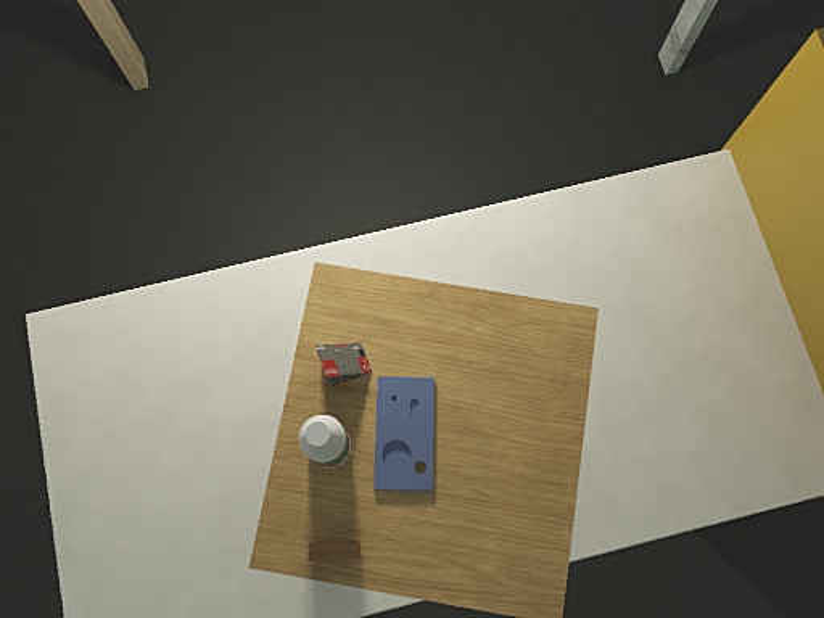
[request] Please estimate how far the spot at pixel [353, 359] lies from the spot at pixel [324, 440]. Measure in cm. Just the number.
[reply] 17.8
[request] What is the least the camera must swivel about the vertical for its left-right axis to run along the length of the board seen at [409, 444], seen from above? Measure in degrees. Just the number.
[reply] 89
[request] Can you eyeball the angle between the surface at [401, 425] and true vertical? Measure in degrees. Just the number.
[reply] 90
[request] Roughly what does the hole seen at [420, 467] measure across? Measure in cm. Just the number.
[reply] 1.7
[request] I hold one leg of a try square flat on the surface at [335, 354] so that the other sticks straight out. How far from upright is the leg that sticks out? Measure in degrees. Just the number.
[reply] 52
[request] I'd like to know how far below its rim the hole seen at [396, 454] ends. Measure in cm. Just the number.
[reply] 0.7
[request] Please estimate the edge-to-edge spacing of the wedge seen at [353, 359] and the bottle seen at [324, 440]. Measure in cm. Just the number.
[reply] 5.4
